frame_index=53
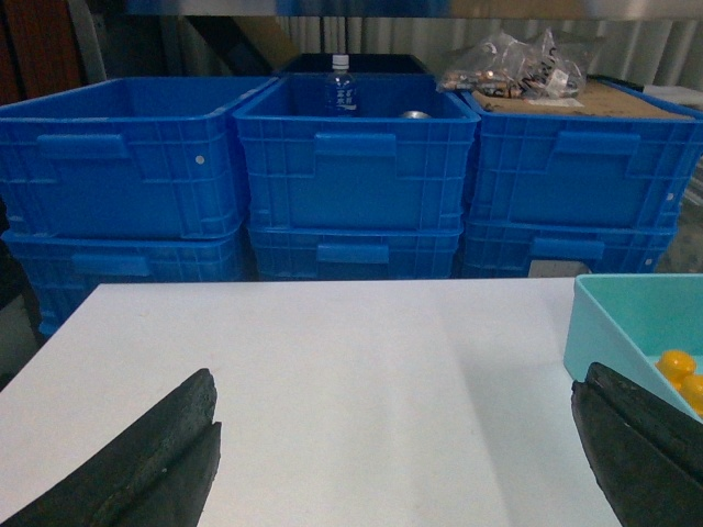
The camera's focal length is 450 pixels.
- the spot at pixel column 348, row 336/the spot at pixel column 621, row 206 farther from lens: The spot at pixel column 621, row 206
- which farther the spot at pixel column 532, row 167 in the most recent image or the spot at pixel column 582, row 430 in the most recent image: The spot at pixel column 532, row 167 in the most recent image
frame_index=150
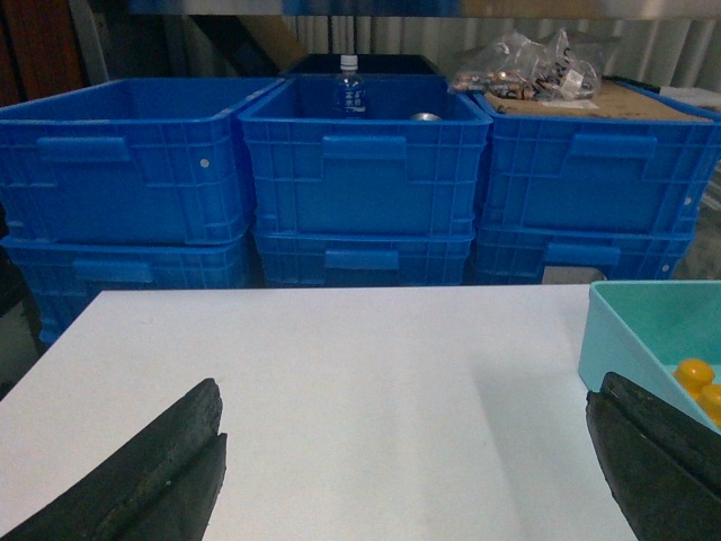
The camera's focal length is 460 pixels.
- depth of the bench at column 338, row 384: 456 millimetres
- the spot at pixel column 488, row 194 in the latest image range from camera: 647 millimetres
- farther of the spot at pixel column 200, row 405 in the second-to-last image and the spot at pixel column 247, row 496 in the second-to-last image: The spot at pixel column 247, row 496 in the second-to-last image
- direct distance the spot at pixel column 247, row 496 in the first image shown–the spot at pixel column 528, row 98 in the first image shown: 733 millimetres
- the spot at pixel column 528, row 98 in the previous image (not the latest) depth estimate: 756 millimetres
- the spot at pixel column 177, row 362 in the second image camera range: 485 millimetres
